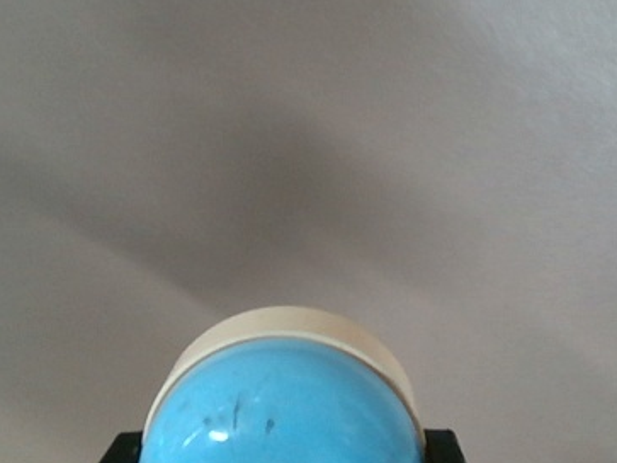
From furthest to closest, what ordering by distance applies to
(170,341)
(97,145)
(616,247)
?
(170,341), (97,145), (616,247)

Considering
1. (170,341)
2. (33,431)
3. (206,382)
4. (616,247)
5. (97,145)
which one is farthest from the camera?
(33,431)

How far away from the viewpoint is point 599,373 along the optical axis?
25.4cm

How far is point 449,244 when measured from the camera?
9.74 inches

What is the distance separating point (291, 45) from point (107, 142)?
8.2 centimetres

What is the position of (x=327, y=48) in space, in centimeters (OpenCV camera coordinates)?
(0.7, -6.5, 23.2)

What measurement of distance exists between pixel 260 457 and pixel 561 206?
162 mm

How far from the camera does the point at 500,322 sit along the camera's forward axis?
254 mm

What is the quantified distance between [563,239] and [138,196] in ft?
0.538

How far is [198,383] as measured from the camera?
130 mm

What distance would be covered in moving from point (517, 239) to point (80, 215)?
0.173 meters

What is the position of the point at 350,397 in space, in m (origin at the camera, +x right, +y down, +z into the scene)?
(0.008, 0.031, 0.125)

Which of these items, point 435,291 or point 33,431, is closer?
point 435,291

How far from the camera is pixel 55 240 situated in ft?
0.905

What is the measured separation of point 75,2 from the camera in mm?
242

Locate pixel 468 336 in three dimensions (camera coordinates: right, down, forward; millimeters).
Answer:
(63, 41, 258)

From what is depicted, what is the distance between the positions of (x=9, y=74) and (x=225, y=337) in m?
0.171

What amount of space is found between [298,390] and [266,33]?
0.150 metres

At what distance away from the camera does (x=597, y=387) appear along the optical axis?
0.256 meters

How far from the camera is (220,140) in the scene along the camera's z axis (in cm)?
25.0

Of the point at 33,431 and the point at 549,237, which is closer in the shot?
the point at 549,237

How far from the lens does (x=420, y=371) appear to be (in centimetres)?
26.7
